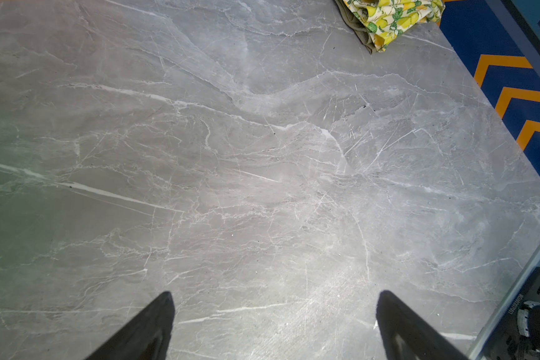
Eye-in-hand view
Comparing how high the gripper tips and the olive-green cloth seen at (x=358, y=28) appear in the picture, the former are lower.
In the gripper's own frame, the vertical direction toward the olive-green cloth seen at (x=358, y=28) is up.
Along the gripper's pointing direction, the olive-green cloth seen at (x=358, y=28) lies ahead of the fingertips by 0.383 m.
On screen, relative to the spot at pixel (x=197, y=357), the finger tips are higher.
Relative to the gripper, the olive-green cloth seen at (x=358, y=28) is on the right.
